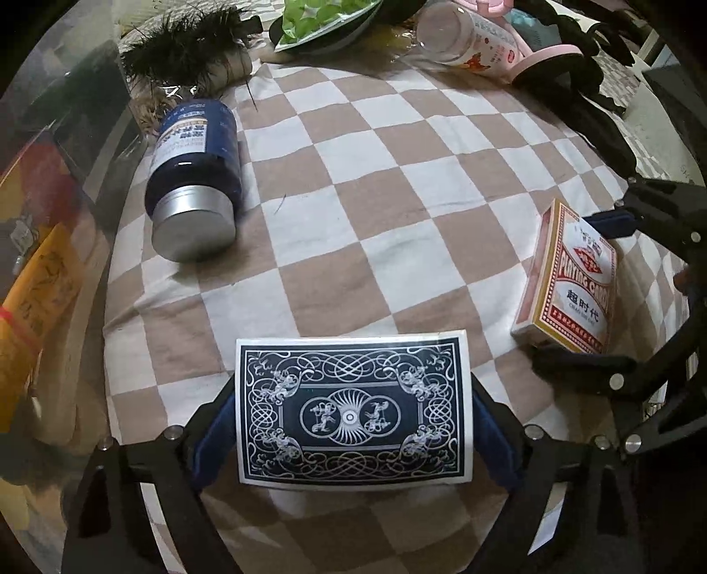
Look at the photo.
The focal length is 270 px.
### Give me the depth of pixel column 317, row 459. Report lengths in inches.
Approx. 3.3 inches

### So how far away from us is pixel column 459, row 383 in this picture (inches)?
Approx. 3.6 inches

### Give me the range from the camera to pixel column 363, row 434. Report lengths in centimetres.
Approx. 8.7 centimetres

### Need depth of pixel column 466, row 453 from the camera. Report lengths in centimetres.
Approx. 8.1 centimetres

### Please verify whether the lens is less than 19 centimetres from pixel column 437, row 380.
Yep

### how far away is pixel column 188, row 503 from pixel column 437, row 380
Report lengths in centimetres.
Approx. 8.7 centimetres

